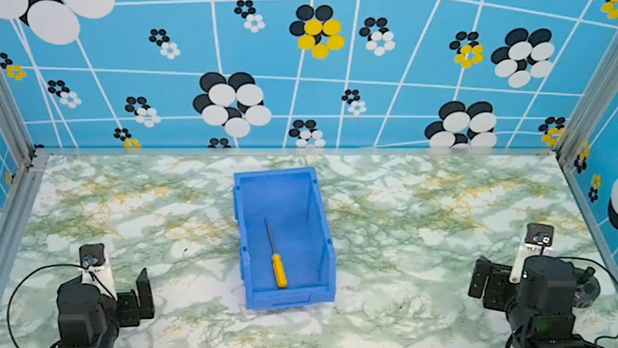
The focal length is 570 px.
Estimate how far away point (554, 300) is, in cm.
69.7
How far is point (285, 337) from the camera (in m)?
0.95
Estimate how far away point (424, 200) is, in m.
1.15
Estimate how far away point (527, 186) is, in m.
1.17
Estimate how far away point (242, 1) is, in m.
1.00
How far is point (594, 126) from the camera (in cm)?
115.1
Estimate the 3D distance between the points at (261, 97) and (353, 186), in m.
0.26
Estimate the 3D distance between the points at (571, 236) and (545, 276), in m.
0.45
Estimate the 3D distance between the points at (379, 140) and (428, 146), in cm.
11.4
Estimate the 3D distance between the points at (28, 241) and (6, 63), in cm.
34.6
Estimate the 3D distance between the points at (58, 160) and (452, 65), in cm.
83.7
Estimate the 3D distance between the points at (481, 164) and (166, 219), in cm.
67.1
